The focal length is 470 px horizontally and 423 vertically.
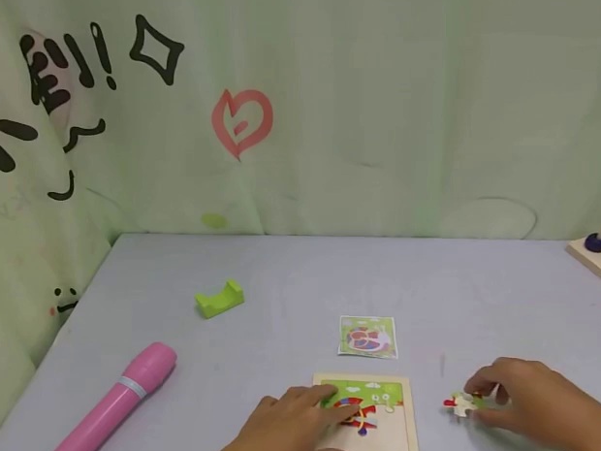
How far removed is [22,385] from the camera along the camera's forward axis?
1.723 feet

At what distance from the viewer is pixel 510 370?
0.445 metres

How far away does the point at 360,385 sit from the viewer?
0.530 m

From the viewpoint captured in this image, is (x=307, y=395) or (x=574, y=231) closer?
(x=307, y=395)

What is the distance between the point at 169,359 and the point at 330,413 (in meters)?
0.216

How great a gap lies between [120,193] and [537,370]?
614mm

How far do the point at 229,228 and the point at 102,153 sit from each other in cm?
22.6

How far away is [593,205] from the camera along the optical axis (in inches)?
26.36

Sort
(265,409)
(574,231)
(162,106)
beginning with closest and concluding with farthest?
1. (265,409)
2. (162,106)
3. (574,231)

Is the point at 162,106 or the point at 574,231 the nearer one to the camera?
the point at 162,106

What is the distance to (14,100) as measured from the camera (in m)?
0.542

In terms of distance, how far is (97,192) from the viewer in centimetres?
72.9

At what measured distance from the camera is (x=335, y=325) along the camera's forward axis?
2.005 feet

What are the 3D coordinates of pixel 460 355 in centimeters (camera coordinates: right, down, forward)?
(19.1, 17.3, 56.5)

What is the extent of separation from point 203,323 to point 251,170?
0.249m

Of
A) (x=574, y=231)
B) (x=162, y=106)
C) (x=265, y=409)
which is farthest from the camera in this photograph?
(x=574, y=231)

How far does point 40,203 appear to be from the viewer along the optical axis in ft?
2.013

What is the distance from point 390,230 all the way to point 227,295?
10.94 inches

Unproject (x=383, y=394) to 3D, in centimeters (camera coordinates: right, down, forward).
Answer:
(9.3, 21.1, 52.1)

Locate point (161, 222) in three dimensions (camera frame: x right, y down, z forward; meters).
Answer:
(-0.230, -0.006, 0.772)

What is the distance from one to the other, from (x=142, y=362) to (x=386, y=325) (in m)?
0.307

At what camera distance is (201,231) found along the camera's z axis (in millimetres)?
780
